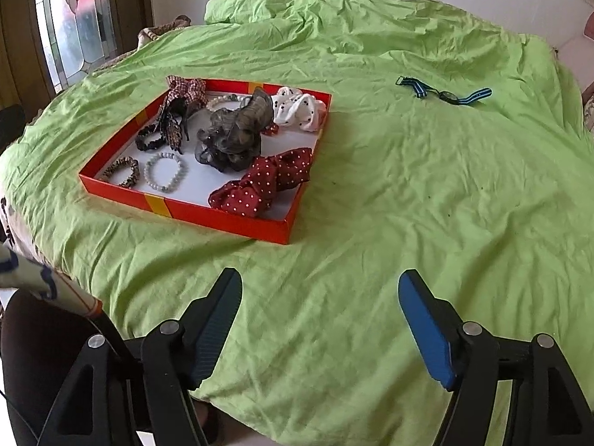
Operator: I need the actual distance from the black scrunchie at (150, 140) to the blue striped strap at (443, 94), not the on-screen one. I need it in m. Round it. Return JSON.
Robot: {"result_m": 0.55}
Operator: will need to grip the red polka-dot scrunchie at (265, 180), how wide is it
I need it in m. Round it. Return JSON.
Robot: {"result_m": 0.03}
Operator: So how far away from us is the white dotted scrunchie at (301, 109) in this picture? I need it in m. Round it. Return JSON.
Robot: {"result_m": 0.34}
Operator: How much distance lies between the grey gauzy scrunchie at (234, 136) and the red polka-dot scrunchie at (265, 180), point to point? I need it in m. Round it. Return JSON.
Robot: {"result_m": 0.06}
